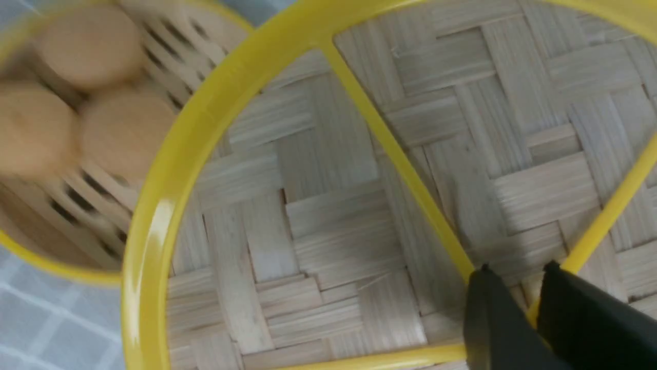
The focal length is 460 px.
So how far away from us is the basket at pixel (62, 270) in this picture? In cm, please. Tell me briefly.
The camera is 29.2 centimeters from the basket at pixel (62, 270).
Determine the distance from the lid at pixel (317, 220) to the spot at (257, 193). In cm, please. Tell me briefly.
That's roughly 3.0 centimeters.
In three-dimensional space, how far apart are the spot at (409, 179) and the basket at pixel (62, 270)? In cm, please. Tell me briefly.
Roughly 23.0 centimeters.
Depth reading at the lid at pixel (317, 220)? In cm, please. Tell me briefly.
Around 19.6 centimeters.
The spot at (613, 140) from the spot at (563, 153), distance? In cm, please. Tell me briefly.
My estimate is 1.9 centimeters.
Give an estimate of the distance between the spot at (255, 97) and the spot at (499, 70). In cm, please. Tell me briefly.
Close to 10.7 centimeters.
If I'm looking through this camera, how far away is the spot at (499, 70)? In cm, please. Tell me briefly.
I'd say 19.8 centimeters.
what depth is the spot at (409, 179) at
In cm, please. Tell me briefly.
19.1 centimeters, roughly.
